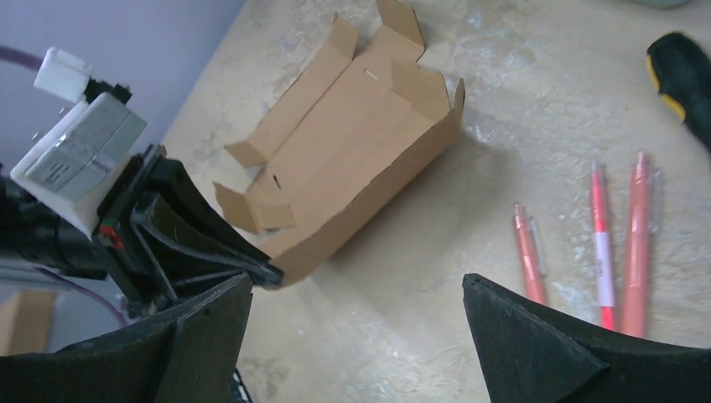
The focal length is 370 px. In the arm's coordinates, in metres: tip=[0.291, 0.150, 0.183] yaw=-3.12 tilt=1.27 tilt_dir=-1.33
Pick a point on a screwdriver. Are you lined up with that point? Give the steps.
Screwdriver: pixel (677, 59)
Going straight down, the gripper lands at: (485, 310)
Offset right in the picture ≈ 0.150 m
Offset up in the picture ≈ 0.141 m
Picture right, in the arm's axes = (cos(yaw), sin(yaw)) = (cos(-3.12), sin(-3.12)) = (-1.000, -0.022)
Picture up, in the arm's axes = (-sin(yaw), cos(yaw)) = (0.022, -1.000)
Move = offset right × picture right + offset up × picture up = 0.150 × (-1.000, -0.022) + 0.141 × (0.022, -1.000) = (-0.147, -0.144) m
Goal = tip + move = (0.291, 0.150) + (-0.147, -0.144) = (0.144, 0.006) m
Distance to move = √((-0.147)² + (-0.144)²) = 0.206 m
Lined up (within 0.02 m)? 0.206 ≥ 0.02, so no
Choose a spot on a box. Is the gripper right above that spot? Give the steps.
Box: pixel (361, 123)
Going straight down, the gripper lands at: (485, 310)
Offset right in the picture ≈ -0.113 m
Offset up in the picture ≈ 0.212 m
Picture right, in the arm's axes = (cos(yaw), sin(yaw)) = (cos(-3.12), sin(-3.12)) = (-1.000, -0.022)
Picture up, in the arm's axes = (-sin(yaw), cos(yaw)) = (0.022, -1.000)
Move = offset right × picture right + offset up × picture up = -0.113 × (-1.000, -0.022) + 0.212 × (0.022, -1.000) = (0.118, -0.210) m
Goal = tip + move = (0.291, 0.150) + (0.118, -0.210) = (0.409, -0.060) m
Distance to move = √(0.118² + (-0.210)²) = 0.241 m
Lined up (within 0.02 m)? 0.241 ≥ 0.02, so no
